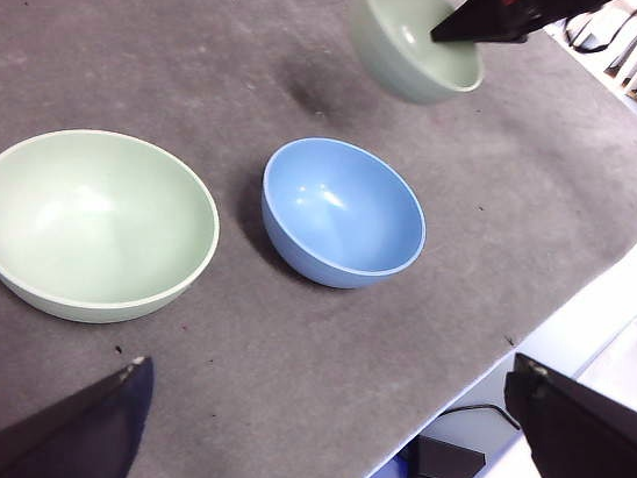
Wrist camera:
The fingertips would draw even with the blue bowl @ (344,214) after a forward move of 0.345 metres.
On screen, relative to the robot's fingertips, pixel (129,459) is lower.
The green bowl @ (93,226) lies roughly 0.297 metres from the fingertips.
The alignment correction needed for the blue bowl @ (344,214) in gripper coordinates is 0.011 metres to the right and 0.050 metres down.
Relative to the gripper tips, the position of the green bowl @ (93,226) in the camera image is higher.
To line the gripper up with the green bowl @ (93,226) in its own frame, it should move 0.168 metres to the left and 0.032 metres down.
